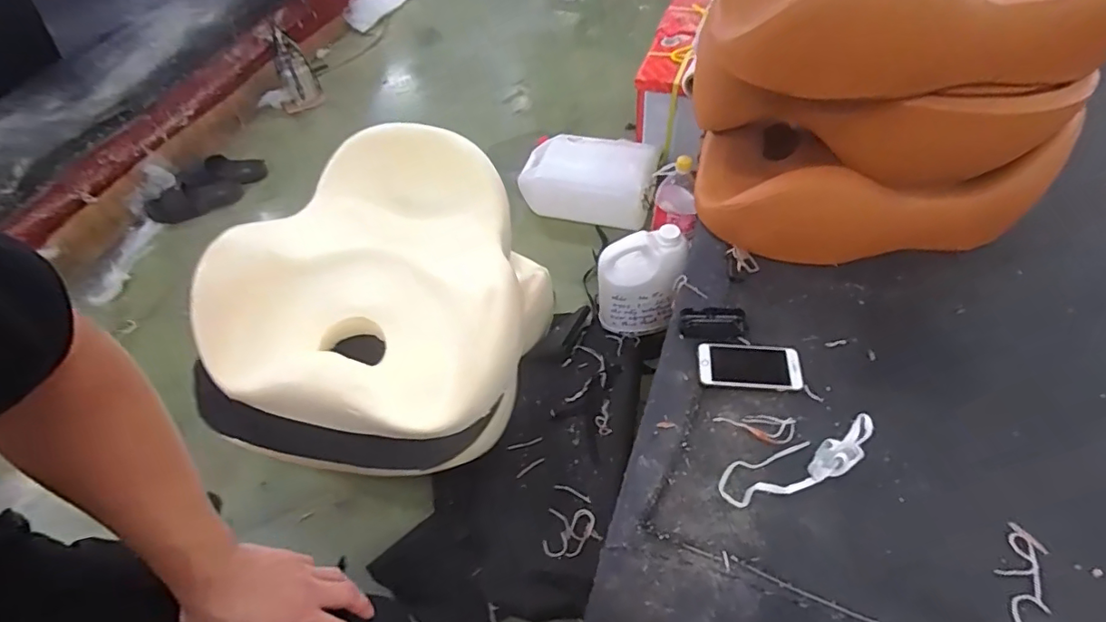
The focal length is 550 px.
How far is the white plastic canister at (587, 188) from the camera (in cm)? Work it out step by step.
Edges: (522, 169), (650, 189)
Physical size parallel to the image plane ≈ 36.5 cm
Apparent size = sqrt((650 - 522)^2 + (189 - 169)^2) = 130 px
Distance from the camera = focal length * physical size / apparent size = 550 * 36.5 / 130 = 154.4 cm
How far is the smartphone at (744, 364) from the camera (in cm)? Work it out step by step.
Edges: (697, 363), (801, 370)
Physical size parallel to the image plane ≈ 16.6 cm
Apparent size = sqrt((801 - 697)^2 + (370 - 363)^2) = 104 px
Distance from the camera = focal length * physical size / apparent size = 550 * 16.6 / 104 = 87.8 cm
